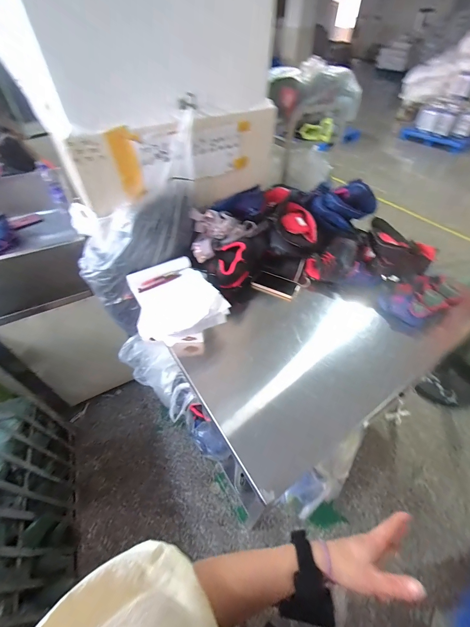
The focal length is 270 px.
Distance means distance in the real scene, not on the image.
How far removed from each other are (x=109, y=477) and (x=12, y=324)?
0.804 meters

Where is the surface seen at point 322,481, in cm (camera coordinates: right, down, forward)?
(25.1, 48.4, 77.6)

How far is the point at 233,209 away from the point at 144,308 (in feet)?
1.494

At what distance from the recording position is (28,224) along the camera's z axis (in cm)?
127.6

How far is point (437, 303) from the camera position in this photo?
0.851 m

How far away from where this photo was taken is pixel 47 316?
990 mm

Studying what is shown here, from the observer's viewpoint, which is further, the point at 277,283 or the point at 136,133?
the point at 277,283

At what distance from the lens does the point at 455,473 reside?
128.0 centimetres

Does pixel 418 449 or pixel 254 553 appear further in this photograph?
pixel 418 449

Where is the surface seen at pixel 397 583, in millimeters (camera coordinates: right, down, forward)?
(185, 306, 305)

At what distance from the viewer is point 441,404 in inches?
58.75

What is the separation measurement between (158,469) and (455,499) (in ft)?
4.390

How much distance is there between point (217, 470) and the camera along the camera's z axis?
1249 millimetres

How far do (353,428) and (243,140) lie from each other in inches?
38.57

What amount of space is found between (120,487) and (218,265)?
110.9 centimetres

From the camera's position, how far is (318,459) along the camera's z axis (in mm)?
789

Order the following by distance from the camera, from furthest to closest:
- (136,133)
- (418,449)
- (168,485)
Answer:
1. (418,449)
2. (168,485)
3. (136,133)

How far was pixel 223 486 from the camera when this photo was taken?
1.209 m

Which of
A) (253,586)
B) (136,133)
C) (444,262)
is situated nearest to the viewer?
(253,586)

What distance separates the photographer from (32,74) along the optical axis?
0.748m

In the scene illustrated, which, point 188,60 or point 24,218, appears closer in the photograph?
point 188,60

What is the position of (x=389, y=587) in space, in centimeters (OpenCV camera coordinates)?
(17.6, 31.2, 30.6)

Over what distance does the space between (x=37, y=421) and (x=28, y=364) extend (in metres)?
0.291
